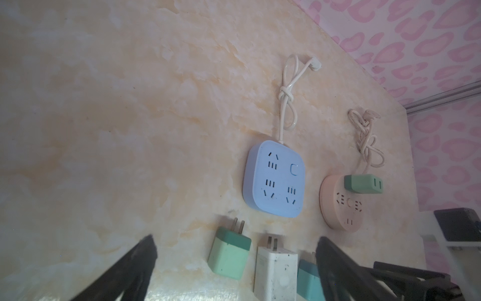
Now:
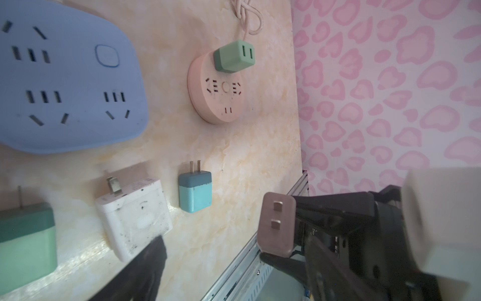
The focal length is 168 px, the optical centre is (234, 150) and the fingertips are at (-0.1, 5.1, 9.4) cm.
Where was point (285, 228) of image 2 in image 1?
out of view
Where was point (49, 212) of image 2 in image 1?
[250, 241]
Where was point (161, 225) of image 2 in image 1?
[291, 293]
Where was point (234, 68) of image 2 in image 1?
[362, 191]
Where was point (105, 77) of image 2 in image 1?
[291, 179]
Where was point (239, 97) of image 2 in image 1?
[359, 214]
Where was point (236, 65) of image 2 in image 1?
[365, 190]
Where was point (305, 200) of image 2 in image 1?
out of view
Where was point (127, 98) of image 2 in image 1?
[296, 193]
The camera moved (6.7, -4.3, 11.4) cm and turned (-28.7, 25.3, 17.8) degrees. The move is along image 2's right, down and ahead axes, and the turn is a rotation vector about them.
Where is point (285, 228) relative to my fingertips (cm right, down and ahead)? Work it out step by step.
Same point in image 1: out of view, so can't triangulate
Depth by eye ~ 12.5 cm
Right of the camera ~ 3.9 cm
Down from the camera ~ 5.4 cm
From the fingertips = (right, down, depth) - fingertips = (3.9, 5.4, 12.5) - (-0.1, 5.1, 9.4) = (4.0, 0.3, 3.1) cm
Would the fingertips close on that exact spot? no
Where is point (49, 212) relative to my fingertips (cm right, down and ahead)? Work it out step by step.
Same point in image 1: (250, 241)
Lens distortion: small
With the camera's turn undone = (250, 241) rotated by (28.7, -25.3, -17.8) degrees = (188, 154)
Disparity in x = 188 - 49 = 139 px
Pixels from centre = 188 - 234 = -46 px
Depth = (focal length * move right - pixels from centre * move ahead) / disparity = (168 * 6.7 - (-46) * 11.4) / 139 = (1125.6 - (-524.4)) / 139 = 1650 / 139 = 11.9 cm
Right of the camera ~ -13.1 cm
Down from the camera ~ 4.1 cm
From the fingertips = (right, down, depth) - fingertips = (-13.1, 4.1, 11.9) - (-0.1, 5.1, 9.4) = (-13.0, -1.0, 2.5) cm
Would the fingertips close on that exact spot? no
